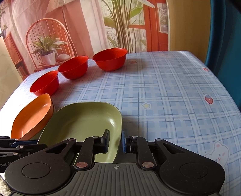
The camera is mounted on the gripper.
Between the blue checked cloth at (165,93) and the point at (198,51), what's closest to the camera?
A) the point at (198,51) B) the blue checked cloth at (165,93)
B
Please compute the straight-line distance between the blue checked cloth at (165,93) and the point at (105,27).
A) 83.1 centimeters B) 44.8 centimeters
B
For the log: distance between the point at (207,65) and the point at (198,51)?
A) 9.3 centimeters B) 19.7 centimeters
A
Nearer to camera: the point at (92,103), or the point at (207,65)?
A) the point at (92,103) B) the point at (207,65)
A
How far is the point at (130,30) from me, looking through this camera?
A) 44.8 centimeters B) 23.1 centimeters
A
